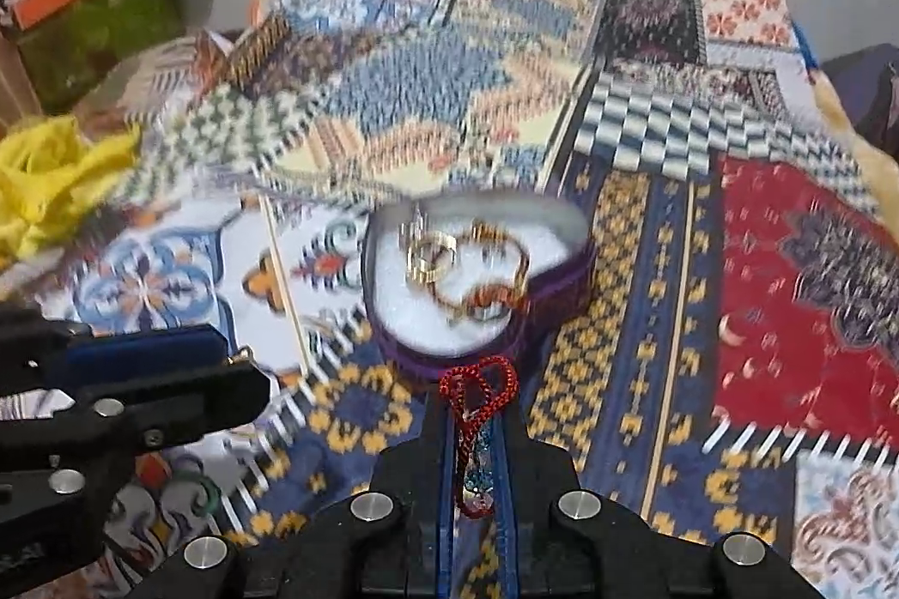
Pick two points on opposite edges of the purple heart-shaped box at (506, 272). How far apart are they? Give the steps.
True size ≈ 9.0 cm
Edges: (364, 302), (594, 255)
Apparent size = sqrt((594 - 364)^2 + (302 - 255)^2) = 235 px
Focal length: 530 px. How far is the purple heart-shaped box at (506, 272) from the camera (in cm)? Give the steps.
Depth = focal length * true size / apparent size = 530 * 9.0 / 235 = 20.3 cm
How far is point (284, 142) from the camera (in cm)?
33.0
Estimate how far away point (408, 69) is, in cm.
35.6
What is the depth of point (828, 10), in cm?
103.1
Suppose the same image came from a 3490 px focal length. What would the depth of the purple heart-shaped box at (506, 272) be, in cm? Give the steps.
Depth = focal length * true size / apparent size = 3490 * 9.0 / 235 = 133.7 cm
